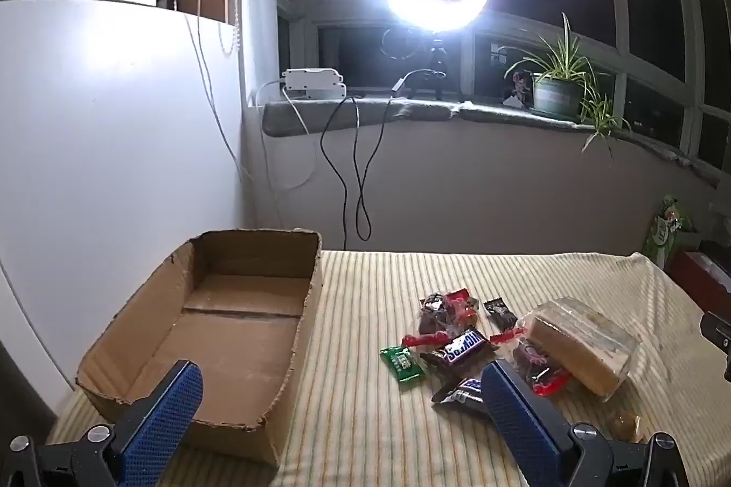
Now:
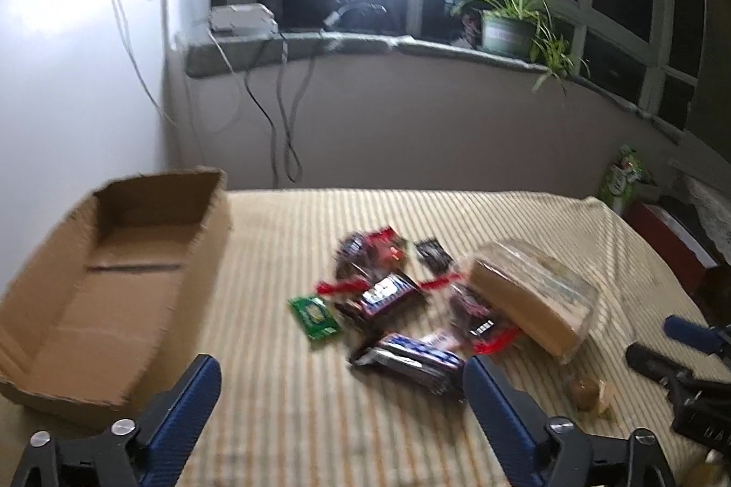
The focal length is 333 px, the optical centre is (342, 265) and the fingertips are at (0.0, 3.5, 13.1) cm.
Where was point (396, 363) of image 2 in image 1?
[472, 402]
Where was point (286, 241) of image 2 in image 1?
[374, 297]
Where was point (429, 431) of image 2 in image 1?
[497, 457]
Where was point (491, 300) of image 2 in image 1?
[548, 351]
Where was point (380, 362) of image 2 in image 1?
[459, 401]
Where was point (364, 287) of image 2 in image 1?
[446, 340]
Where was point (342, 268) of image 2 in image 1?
[426, 324]
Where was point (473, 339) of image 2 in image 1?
[534, 383]
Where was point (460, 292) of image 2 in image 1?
[523, 344]
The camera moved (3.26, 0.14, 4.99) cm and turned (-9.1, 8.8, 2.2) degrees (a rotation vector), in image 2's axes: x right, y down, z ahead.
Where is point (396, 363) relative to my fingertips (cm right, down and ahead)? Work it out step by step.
Match in image 1: (472, 402)
Lens distortion: too large to triangulate
Estimated depth: about 20.3 cm
Right of the camera: about 3.4 cm
Down from the camera: about 6.2 cm
Offset = (right, down, depth) - fingertips = (3.4, 6.2, 20.3) - (0.0, 3.5, 13.1) = (3.4, 2.7, 7.2) cm
Would the fingertips close on that exact spot? no
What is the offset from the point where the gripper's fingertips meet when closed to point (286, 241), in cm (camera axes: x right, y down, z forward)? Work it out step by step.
Match in image 1: (374, 297)
Lens distortion: small
Corrected for the turn = (374, 297) rotated by (9.1, -8.8, -2.2) degrees = (323, 244)
Shift in x = 323 - 286 = 37 px
Pixels from centre = 323 - 342 = -19 px
Depth = (focal length * move right - pixels from centre * move ahead) / shift = (333 * 3.26 - (-19) * 4.99) / 37 = (1085.58 - (-94.81)) / 37 = 1180.39 / 37 = 31.9 cm
Right of the camera = (x - centre x) * depth / focal length = (286 - 342) * 31.9 / 333 = -5.4 cm
Down from the camera = (y - centre y) * depth / focal length = (241 - 265) * 31.9 / 333 = -2.3 cm
Offset = (right, down, depth) - fingertips = (-5.4, -2.3, 31.9) - (0.0, 3.5, 13.1) = (-5.4, -5.8, 18.8) cm
Would the fingertips close on that exact spot? no
